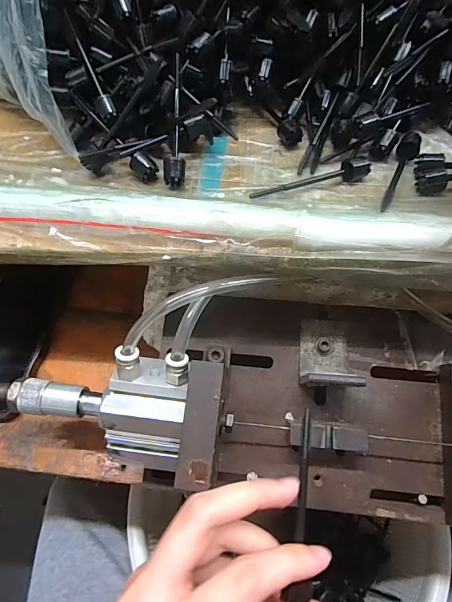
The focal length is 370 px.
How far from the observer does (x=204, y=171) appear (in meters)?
0.267

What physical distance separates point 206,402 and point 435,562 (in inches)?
14.81

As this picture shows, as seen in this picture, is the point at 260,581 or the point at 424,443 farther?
the point at 424,443

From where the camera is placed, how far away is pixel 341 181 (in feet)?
0.849

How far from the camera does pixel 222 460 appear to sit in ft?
0.879

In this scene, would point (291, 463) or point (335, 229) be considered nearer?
point (335, 229)

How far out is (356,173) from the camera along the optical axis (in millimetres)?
251

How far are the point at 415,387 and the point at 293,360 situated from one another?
91 mm

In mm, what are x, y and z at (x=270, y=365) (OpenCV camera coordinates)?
(34, 49, 283)

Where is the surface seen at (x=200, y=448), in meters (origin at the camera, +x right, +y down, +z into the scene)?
(-0.014, 0.081, 0.205)

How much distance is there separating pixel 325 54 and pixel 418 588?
1.733 feet

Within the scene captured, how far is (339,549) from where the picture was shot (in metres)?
0.473

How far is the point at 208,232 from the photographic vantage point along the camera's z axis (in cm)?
22.4

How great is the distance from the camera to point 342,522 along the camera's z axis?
484 mm

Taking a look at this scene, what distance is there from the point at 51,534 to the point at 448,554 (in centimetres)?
44.2

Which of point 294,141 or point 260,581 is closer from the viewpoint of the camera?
point 260,581

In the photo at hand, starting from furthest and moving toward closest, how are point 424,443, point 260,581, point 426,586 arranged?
point 426,586 → point 424,443 → point 260,581

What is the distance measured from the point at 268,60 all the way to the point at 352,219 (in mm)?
138

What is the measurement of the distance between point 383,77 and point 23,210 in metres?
0.263

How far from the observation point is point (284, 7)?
10.03 inches

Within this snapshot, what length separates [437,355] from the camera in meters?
0.277

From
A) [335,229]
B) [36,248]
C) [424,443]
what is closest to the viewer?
[335,229]

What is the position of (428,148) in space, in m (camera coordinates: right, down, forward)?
(0.149, -0.113, 0.274)
